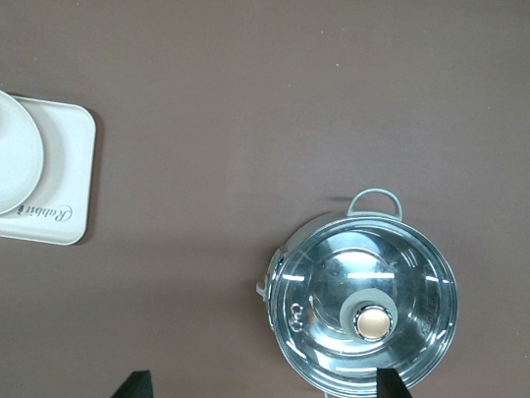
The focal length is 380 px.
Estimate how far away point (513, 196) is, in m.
0.607
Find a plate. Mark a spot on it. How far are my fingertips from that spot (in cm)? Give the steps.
Where the fingertips would meet: at (265, 375), depth ≈ 16.4 cm
Plate: at (9, 156), depth ≈ 59.5 cm
Forward = object depth - fingertip depth = 59.5 - 16.4 = 43.1 cm
Right of the fingertips ≈ -43.4 cm
Down from the fingertips ≈ -18.7 cm
Total distance = √(forward² + right² + down²) = √(43.1² + (-43.4)² + (-18.7)²) = 64.0 cm
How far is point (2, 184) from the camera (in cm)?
59.9
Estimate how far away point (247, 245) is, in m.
0.615
